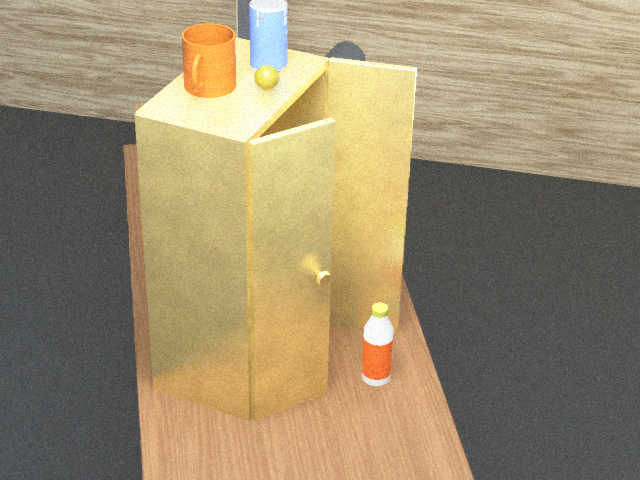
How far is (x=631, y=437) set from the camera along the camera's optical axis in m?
3.803

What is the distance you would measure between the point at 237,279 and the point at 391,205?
38.3 centimetres

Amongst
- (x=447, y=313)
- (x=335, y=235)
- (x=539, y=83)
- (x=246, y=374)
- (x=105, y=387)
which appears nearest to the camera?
(x=246, y=374)

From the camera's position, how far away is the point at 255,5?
2238 millimetres

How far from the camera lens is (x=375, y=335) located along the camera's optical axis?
2.456 meters

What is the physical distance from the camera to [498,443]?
3.770 m

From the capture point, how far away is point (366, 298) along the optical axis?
103.14 inches

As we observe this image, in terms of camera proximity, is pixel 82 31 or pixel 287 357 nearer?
pixel 287 357

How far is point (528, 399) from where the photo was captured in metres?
3.931

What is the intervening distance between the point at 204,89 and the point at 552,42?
2.730 meters

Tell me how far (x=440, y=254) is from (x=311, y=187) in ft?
7.829

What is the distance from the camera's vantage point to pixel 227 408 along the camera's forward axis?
2.441 m

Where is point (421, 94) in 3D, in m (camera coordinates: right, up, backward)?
(0.383, 0.549, -4.923)

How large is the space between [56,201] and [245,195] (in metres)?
2.758

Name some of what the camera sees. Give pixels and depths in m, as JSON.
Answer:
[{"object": "mug", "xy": [209, 60], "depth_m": 2.176}, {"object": "ball", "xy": [266, 77], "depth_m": 2.214}]

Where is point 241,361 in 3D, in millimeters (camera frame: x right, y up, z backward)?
(-142, -220, -2360)

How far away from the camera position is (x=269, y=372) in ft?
7.815

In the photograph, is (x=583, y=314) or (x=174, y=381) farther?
(x=583, y=314)
